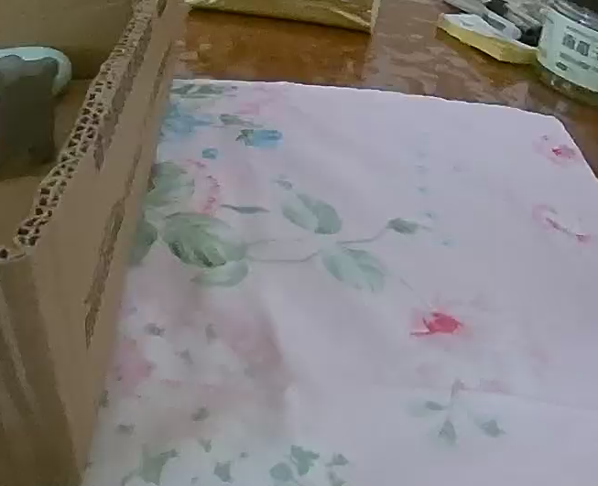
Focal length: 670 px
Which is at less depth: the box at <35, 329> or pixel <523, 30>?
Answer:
box at <35, 329>
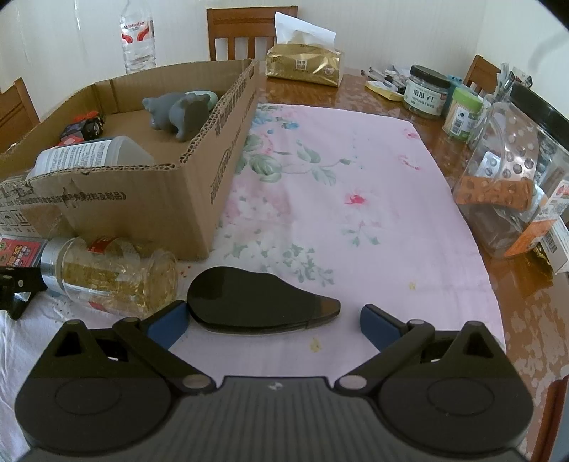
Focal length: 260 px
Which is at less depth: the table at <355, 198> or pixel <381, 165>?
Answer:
table at <355, 198>
